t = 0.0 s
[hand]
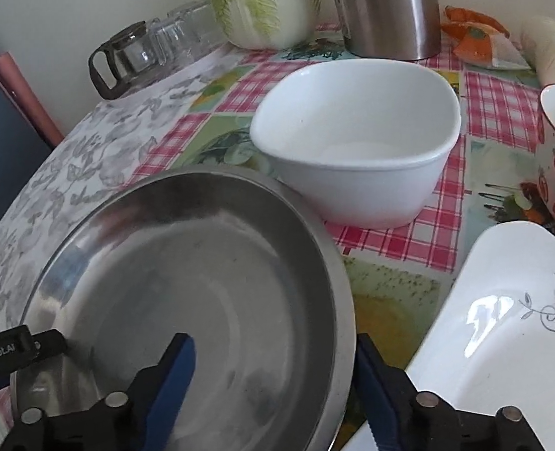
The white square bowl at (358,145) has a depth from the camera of 0.22m.
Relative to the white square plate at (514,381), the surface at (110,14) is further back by 0.49m.
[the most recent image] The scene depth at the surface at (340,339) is 0.11m.
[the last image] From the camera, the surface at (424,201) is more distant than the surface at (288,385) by 0.02m.
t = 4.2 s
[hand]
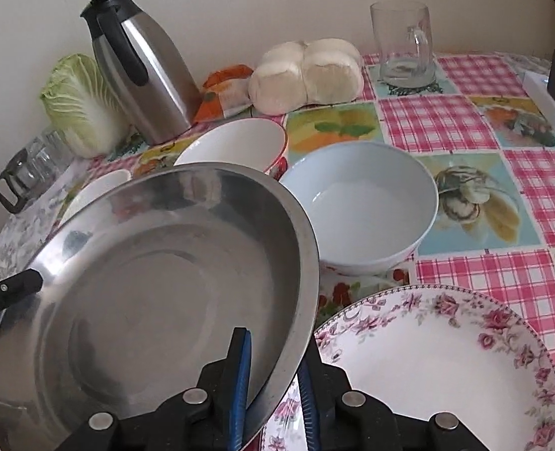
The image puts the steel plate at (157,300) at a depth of 0.17m.
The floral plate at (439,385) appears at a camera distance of 0.15m.
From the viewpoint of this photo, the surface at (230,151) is 0.31m away.
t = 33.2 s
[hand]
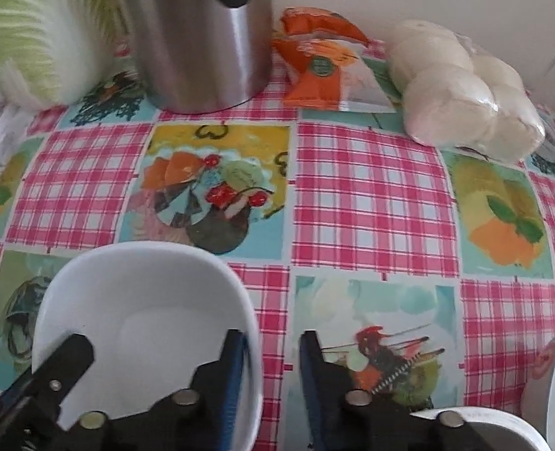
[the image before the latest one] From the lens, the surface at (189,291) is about 0.17m away.
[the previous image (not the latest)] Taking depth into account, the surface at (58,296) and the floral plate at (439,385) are 0.27m apart.
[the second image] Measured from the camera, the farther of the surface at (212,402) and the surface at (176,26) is the surface at (176,26).
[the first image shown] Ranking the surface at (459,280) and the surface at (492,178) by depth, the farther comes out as the surface at (492,178).
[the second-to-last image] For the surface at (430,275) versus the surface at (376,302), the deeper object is the surface at (430,275).
